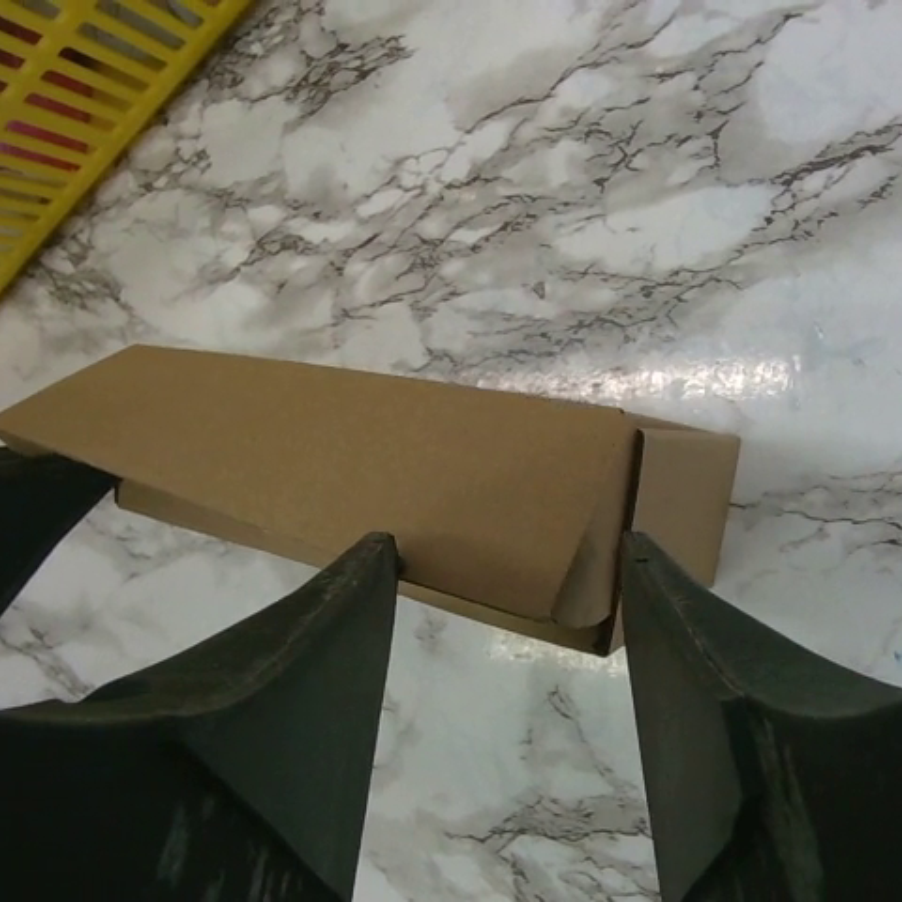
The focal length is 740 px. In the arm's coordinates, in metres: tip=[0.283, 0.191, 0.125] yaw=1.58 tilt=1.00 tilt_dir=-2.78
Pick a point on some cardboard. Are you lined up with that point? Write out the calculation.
Cardboard: at (506, 497)
Spot straight below the gripper: (508, 552)
Gap right in the image ≈ -0.004 m
Gap up in the image ≈ 0.011 m
Image right, in the arm's axes = (cos(yaw), sin(yaw)) = (cos(1.58), sin(1.58)) = (-0.009, 1.000)
Image up, in the arm's axes = (-sin(yaw), cos(yaw)) = (-1.000, -0.009)
Move = gap right × image right + gap up × image up = -0.004 × (-0.009, 1.000) + 0.011 × (-1.000, -0.009) = (-0.011, -0.004) m
Target = tip + move = (0.283, 0.191) + (-0.011, -0.004) = (0.272, 0.187) m
Length of the move = √((-0.011)² + (-0.004)²) = 0.012 m
Lined up (within 0.02 m)? 0.012 < 0.02, so yes
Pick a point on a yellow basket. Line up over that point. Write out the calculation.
Yellow basket: at (47, 85)
Spot straight below the gripper: (508, 552)
Gap right in the image ≈ -0.256 m
Gap up in the image ≈ 0.187 m
Image right, in the arm's axes = (cos(yaw), sin(yaw)) = (cos(1.58), sin(1.58)) = (-0.009, 1.000)
Image up, in the arm's axes = (-sin(yaw), cos(yaw)) = (-1.000, -0.009)
Move = gap right × image right + gap up × image up = -0.256 × (-0.009, 1.000) + 0.187 × (-1.000, -0.009) = (-0.185, -0.258) m
Target = tip + move = (0.283, 0.191) + (-0.185, -0.258) = (0.098, -0.067) m
Length of the move = √((-0.185)² + (-0.258)²) = 0.317 m
Already lined up (within 0.02 m)? 0.317 ≥ 0.02, so no
